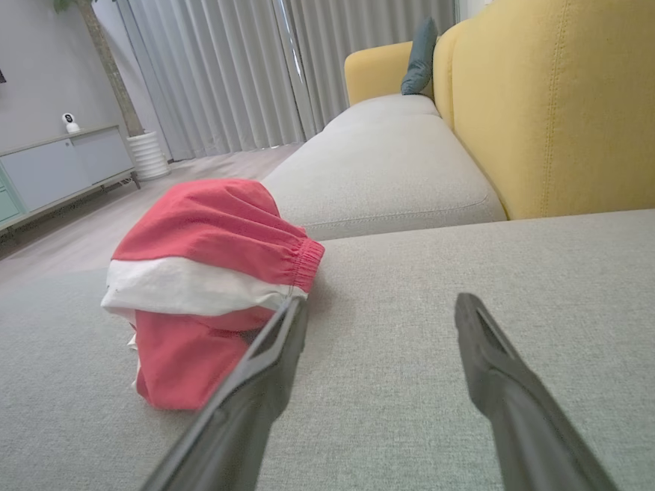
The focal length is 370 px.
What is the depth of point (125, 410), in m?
0.24
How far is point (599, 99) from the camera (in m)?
0.46
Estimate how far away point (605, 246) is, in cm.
33.7
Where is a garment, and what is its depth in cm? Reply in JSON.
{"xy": [214, 259], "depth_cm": 23.7}
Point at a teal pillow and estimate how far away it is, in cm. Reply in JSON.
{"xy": [416, 78], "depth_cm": 217.1}
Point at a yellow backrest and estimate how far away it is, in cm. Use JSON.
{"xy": [603, 95], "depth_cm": 45.6}
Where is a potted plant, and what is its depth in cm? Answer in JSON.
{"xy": [151, 166], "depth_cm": 313.2}
